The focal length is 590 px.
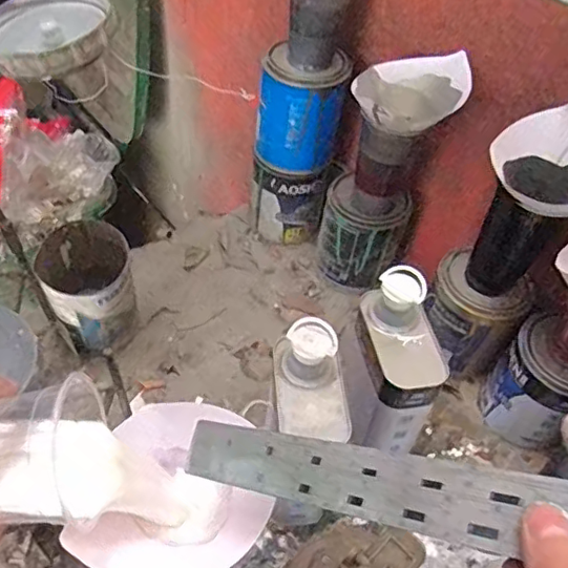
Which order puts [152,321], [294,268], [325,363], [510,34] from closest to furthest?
[325,363] → [510,34] → [152,321] → [294,268]

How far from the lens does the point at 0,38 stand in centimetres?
47.2

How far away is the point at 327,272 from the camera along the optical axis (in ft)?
2.67

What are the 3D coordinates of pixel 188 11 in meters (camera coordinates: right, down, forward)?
(-0.159, -0.448, 0.982)

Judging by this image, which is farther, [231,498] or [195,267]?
[195,267]

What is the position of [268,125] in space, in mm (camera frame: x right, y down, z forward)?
(-21, -202, 763)

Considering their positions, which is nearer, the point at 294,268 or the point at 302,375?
the point at 302,375

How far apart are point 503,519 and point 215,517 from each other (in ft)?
0.72

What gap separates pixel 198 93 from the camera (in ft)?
3.54

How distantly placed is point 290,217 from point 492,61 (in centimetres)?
32.7

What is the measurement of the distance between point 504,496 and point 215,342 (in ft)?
1.81

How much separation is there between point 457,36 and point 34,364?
0.53 metres

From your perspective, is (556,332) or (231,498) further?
(556,332)

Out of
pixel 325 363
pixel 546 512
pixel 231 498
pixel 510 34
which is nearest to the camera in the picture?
pixel 546 512

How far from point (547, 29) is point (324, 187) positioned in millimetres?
326

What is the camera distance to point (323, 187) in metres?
0.82

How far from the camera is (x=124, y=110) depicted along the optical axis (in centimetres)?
122.8

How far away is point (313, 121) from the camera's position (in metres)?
0.74

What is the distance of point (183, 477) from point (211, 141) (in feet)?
2.79

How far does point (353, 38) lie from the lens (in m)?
0.71

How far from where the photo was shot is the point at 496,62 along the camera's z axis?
626mm

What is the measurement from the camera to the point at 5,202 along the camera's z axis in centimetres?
108.0

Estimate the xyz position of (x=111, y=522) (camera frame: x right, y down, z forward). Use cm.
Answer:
(-11.1, 15.3, 36.6)
